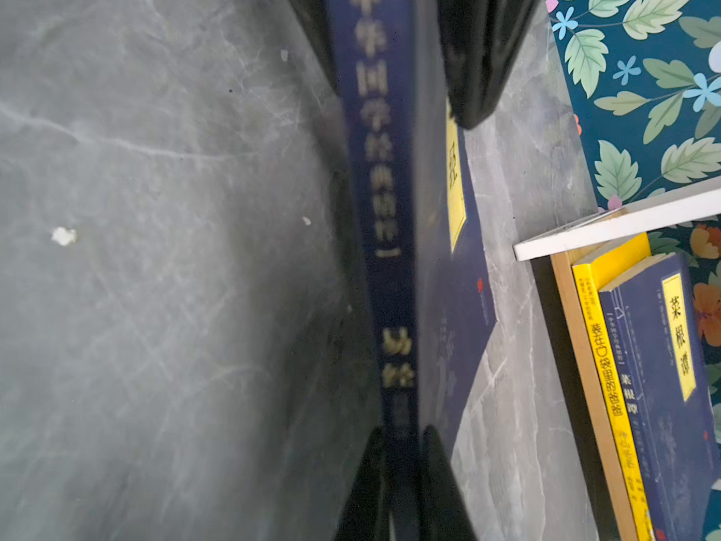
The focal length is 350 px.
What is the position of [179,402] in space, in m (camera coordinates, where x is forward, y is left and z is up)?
(0.114, 0.053, -0.036)

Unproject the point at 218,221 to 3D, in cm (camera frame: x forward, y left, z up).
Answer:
(12.7, 4.8, 1.7)

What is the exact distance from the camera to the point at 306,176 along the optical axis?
0.496 ft

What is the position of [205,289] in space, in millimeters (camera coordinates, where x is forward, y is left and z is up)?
(122, 50, -5)

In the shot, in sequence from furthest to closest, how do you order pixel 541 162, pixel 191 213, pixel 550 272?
pixel 541 162
pixel 550 272
pixel 191 213

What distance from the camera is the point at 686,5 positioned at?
1.069 feet

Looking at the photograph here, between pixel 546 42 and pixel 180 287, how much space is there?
454 millimetres

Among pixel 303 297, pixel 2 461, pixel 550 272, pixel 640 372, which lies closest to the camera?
pixel 2 461

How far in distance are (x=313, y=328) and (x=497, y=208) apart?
16.9 cm

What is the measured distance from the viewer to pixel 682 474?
234 mm

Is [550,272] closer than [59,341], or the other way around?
[59,341]

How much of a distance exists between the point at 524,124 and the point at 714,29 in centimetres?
25.3

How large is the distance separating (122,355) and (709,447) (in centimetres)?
40.8

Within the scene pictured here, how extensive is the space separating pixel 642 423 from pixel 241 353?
0.794 ft

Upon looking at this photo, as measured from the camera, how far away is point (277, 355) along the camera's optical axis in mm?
134

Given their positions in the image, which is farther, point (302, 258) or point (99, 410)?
point (302, 258)

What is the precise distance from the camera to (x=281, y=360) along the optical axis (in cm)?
13.4

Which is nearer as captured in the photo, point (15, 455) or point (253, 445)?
point (15, 455)

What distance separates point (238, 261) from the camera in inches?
5.09

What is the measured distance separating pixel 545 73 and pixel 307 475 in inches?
16.27

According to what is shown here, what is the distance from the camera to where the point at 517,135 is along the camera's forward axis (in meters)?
0.285

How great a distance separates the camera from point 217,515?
11.6 cm

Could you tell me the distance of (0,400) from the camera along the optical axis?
9.4cm
